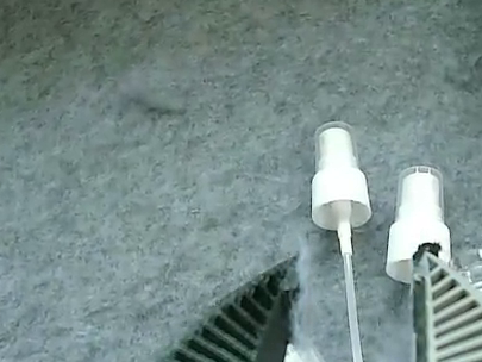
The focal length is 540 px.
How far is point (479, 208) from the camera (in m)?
0.208
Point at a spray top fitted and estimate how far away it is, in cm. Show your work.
Position in the image: (419, 219)
Edges: (395, 222), (448, 227)
Apparent span = √((448 − 395)² + (227 − 222)²) = 53 px
True span ≈ 1.9 cm
Depth = focal length × true span ÷ apparent span = 540 × 1.9 ÷ 53 = 19.4 cm
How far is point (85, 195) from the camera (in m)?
0.251
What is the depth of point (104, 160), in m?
0.260
